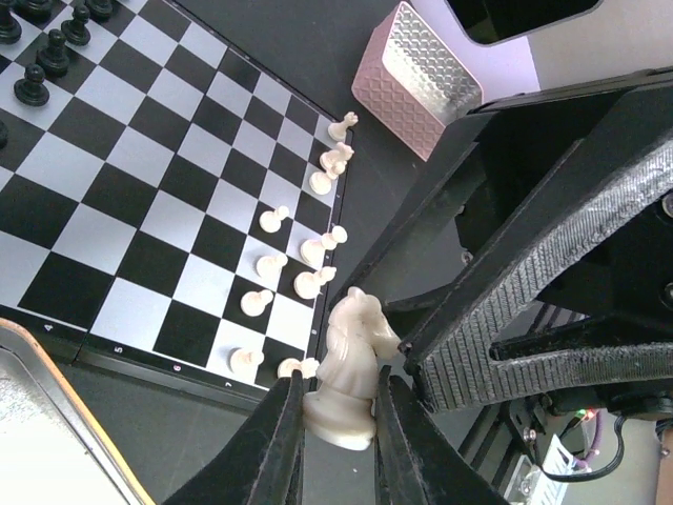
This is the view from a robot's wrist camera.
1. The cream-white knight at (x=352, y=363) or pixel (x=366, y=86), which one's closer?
the cream-white knight at (x=352, y=363)
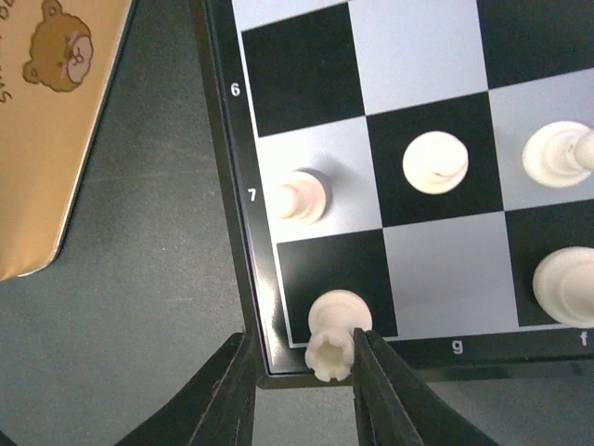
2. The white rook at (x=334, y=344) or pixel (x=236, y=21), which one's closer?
the white rook at (x=334, y=344)
